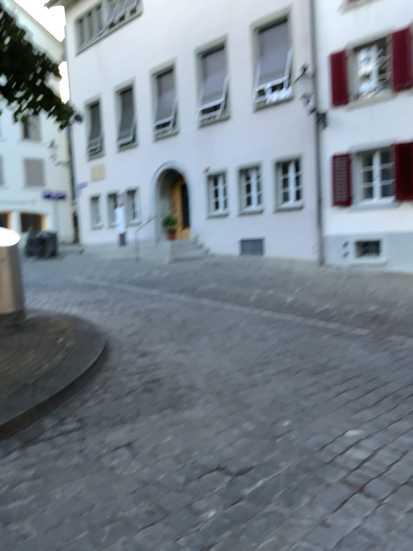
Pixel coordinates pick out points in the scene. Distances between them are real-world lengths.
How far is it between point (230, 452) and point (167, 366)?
1.54 m

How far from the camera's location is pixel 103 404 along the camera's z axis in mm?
3143

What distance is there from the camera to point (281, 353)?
456 cm

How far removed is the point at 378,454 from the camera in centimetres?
262

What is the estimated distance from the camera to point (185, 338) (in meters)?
4.97

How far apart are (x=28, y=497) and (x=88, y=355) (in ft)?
6.34

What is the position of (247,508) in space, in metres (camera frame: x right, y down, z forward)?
(0.19, 1.08, 2.10)

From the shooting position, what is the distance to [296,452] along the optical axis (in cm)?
260

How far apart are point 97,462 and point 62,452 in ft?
0.75

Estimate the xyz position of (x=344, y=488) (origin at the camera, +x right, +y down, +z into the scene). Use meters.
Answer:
(0.67, 1.06, 2.25)

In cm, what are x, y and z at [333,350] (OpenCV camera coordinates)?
(130, 83, 472)

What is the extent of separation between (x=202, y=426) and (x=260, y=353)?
5.72 feet

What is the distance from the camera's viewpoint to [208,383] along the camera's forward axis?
3.64 meters

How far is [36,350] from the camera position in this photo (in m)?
4.15

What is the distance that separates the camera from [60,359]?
12.6ft

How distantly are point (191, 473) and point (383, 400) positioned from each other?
5.75 feet

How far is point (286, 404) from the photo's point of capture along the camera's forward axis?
3266 millimetres

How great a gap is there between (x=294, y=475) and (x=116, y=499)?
0.89 metres
